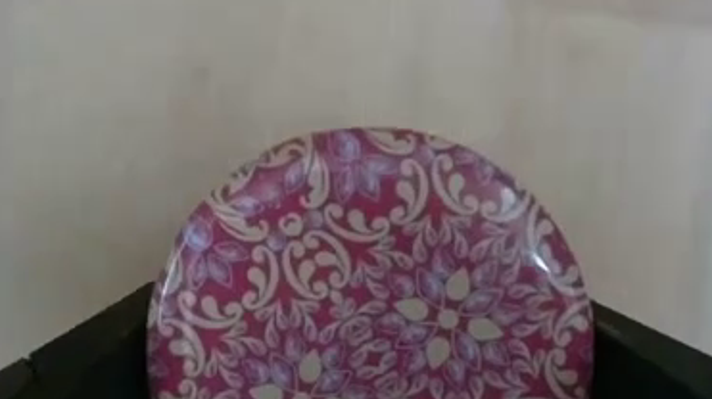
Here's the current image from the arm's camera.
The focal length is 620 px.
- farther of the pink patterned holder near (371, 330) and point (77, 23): point (77, 23)
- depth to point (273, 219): 8 centimeters
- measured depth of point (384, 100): 12 centimeters
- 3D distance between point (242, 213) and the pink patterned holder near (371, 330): 2 centimeters
